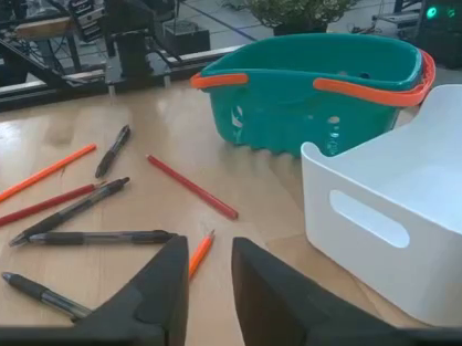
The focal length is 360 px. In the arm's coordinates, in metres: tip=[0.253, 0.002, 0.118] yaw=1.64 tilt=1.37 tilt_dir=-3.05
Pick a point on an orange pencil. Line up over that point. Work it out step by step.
Orange pencil: pixel (51, 169)
Where the gripper would land: below the image
Offset right in the image ~ -0.188 m
Offset up in the image ~ 0.321 m
Image right, in the arm's axes = (cos(yaw), sin(yaw)) = (cos(1.64), sin(1.64)) = (-0.069, 0.998)
Image up, in the arm's axes = (-sin(yaw), cos(yaw)) = (-0.998, -0.069)
Move = offset right * image right + offset up * image up = -0.188 * (-0.069, 0.998) + 0.321 * (-0.998, -0.069) = (-0.307, -0.210) m
Goal = tip + move = (0.253, 0.002) + (-0.307, -0.210) = (-0.054, -0.208) m
Distance to move = sqrt((-0.307)**2 + (-0.210)**2) = 0.372 m
Lined up before moving (within 0.02 m)? 0.372 >= 0.02, so no
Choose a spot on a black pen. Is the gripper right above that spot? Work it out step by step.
Black pen: pixel (109, 188)
Where the gripper would land: below the image
Offset right in the image ~ -0.102 m
Offset up in the image ~ 0.256 m
Image right, in the arm's axes = (cos(yaw), sin(yaw)) = (cos(1.64), sin(1.64)) = (-0.069, 0.998)
Image up, in the arm's axes = (-sin(yaw), cos(yaw)) = (-0.998, -0.069)
Move = offset right * image right + offset up * image up = -0.102 * (-0.069, 0.998) + 0.256 * (-0.998, -0.069) = (-0.248, -0.119) m
Goal = tip + move = (0.253, 0.002) + (-0.248, -0.119) = (0.005, -0.117) m
Distance to move = sqrt((-0.248)**2 + (-0.119)**2) = 0.275 m
Lined up (within 0.02 m)? 0.275 >= 0.02, so no
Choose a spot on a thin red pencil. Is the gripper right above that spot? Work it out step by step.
Thin red pencil: pixel (222, 208)
Where the gripper would land: below the image
Offset right in the image ~ 0.015 m
Offset up in the image ~ 0.202 m
Image right, in the arm's axes = (cos(yaw), sin(yaw)) = (cos(1.64), sin(1.64)) = (-0.069, 0.998)
Image up, in the arm's axes = (-sin(yaw), cos(yaw)) = (-0.998, -0.069)
Move = offset right * image right + offset up * image up = 0.015 * (-0.069, 0.998) + 0.202 * (-0.998, -0.069) = (-0.203, 0.001) m
Goal = tip + move = (0.253, 0.002) + (-0.203, 0.001) = (0.050, 0.003) m
Distance to move = sqrt((-0.203)**2 + 0.001**2) = 0.203 m
Lined up (within 0.02 m)? 0.203 >= 0.02, so no
